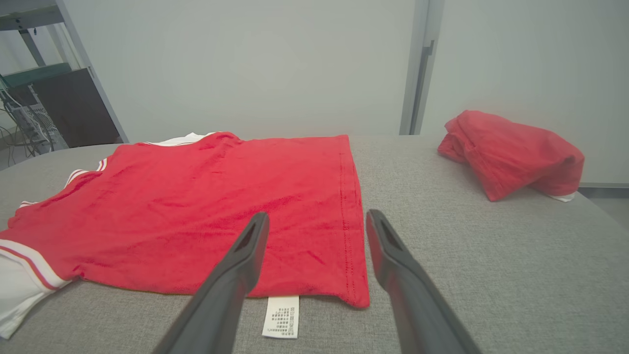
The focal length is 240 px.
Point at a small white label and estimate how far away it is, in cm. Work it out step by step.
Position in the image: (280, 315)
Edge pixels: (265, 316), (298, 317)
Size in the image = sqrt((298 - 265)^2 + (317 - 316)^2) = 33 px
Real size ≈ 2.5 cm
Distance from the camera = focal length * real size / size in the image = 240 * 2.5 / 33 = 18.2 cm
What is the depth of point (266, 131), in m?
0.80
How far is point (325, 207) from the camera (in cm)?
26.7
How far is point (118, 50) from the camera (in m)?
0.70
